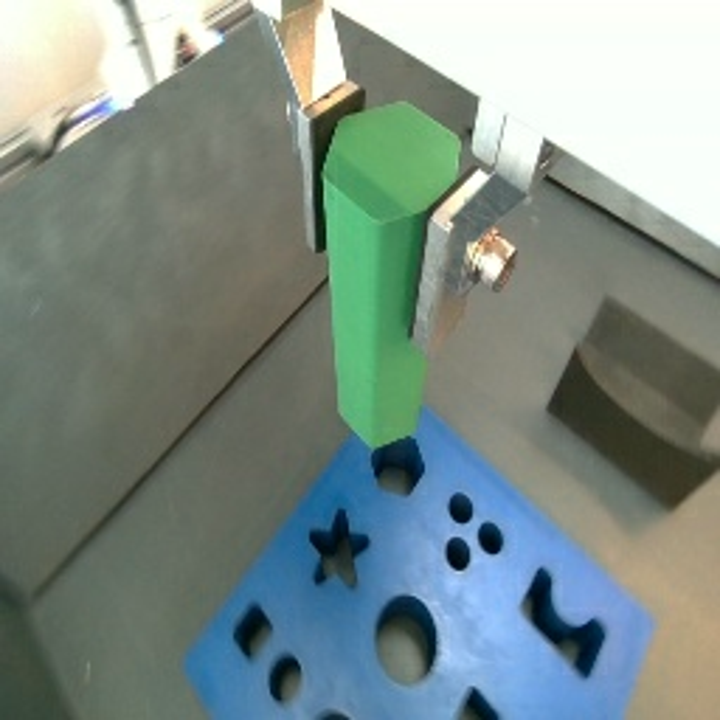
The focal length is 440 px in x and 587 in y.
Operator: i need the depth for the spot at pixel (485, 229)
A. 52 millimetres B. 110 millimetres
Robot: B
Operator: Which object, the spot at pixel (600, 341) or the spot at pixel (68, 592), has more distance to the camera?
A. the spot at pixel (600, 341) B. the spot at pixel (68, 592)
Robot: A
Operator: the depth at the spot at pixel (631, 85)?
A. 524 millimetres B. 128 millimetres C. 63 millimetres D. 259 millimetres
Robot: C
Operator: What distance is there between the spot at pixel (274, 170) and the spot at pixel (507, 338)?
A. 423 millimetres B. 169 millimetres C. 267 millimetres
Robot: C
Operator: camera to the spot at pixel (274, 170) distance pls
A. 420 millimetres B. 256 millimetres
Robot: A
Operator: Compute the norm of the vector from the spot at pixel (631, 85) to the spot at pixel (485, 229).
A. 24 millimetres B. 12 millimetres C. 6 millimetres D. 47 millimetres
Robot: D
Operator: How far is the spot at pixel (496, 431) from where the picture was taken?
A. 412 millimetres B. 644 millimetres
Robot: A
